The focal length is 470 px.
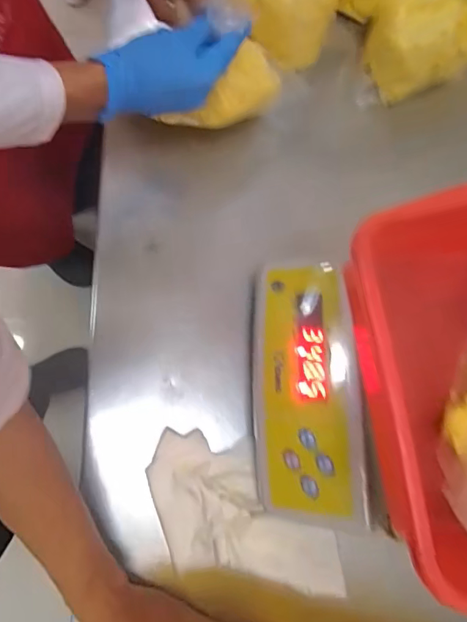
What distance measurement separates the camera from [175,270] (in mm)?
577

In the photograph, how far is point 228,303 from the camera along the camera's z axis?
1.900 ft

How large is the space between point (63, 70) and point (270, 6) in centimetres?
34.2

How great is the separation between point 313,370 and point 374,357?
58 mm

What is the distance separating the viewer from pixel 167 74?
0.38 m

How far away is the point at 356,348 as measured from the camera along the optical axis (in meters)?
0.49

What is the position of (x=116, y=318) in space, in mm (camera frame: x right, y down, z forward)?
(-145, 6, 563)

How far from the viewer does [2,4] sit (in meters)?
0.37

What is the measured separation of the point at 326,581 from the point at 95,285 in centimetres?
38.1

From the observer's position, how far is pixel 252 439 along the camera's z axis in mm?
538

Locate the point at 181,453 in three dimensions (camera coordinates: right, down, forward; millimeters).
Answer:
(-57, 142, 511)

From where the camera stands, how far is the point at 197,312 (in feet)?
1.89

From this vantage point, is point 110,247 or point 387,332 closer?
point 387,332

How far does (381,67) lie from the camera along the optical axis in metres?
0.61

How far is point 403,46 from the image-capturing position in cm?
58.4

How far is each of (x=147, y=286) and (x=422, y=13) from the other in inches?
18.85

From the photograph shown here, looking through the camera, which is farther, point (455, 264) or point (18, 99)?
point (455, 264)

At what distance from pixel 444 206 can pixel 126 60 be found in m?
0.29

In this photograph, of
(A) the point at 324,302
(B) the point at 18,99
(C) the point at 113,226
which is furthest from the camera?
(C) the point at 113,226

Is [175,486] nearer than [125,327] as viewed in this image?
Yes

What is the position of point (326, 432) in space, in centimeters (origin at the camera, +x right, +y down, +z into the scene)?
(8.8, 11.5, 51.6)

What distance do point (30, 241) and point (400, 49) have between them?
578mm

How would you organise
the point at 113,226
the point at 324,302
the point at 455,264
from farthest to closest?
the point at 113,226, the point at 324,302, the point at 455,264
